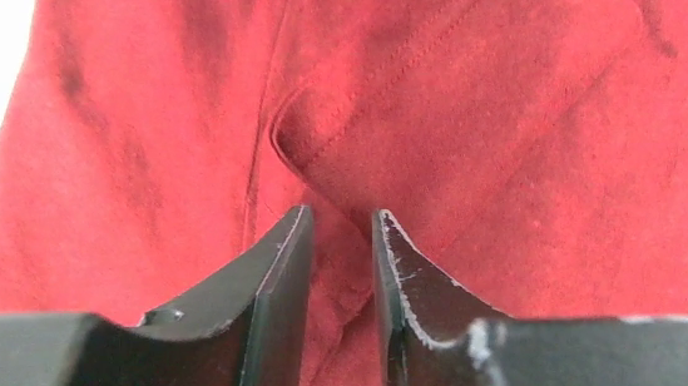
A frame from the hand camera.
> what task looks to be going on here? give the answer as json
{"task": "handling red fabric with a gripper, maybe to grasp or fold it"}
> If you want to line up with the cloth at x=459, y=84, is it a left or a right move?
Right.
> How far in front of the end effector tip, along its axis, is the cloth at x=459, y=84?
Around 0.040 m.
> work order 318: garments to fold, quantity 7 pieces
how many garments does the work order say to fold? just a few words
7 pieces
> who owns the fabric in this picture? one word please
unknown
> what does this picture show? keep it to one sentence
a dark two-fingered gripper is over a piece of red fabric with some folds and seams in it.
